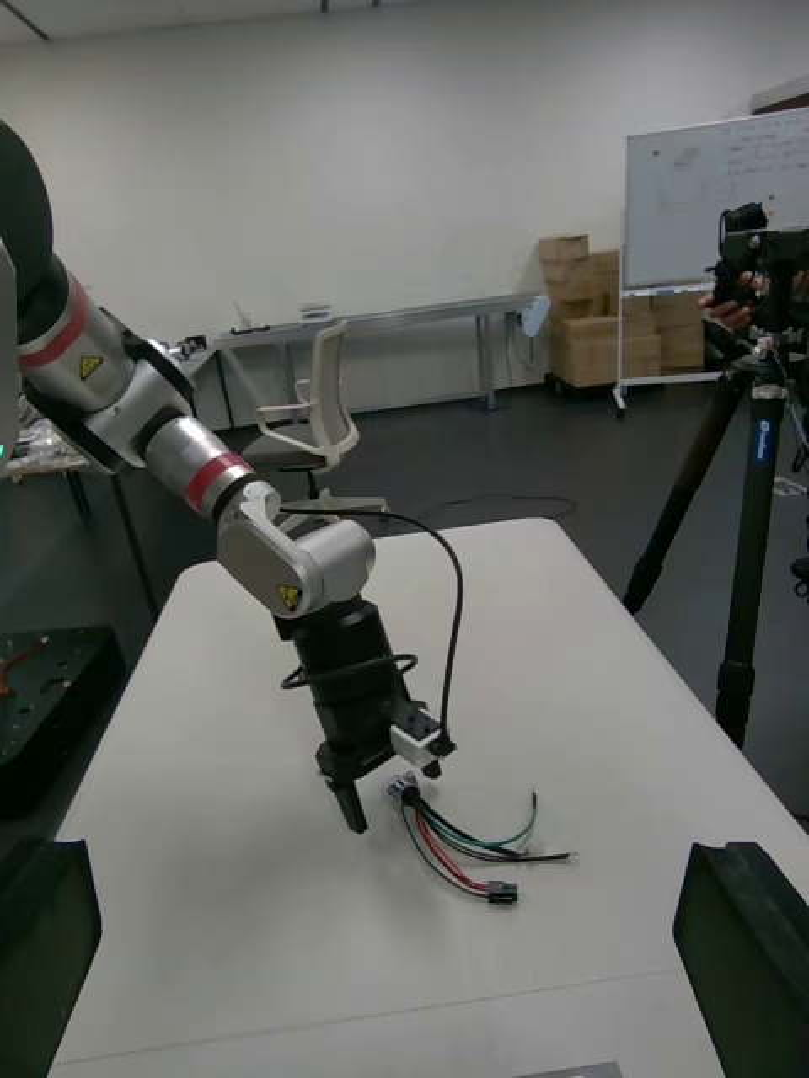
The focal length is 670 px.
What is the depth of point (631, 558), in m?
2.687
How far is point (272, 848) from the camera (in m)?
0.644
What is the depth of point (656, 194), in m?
4.087
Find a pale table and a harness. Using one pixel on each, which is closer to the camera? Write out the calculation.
Pale table: pixel (204, 942), depth ≈ 56.1 cm
Harness: pixel (482, 841), depth ≈ 62.2 cm
Comparison: 56.1 < 62.2
Closer: pale table
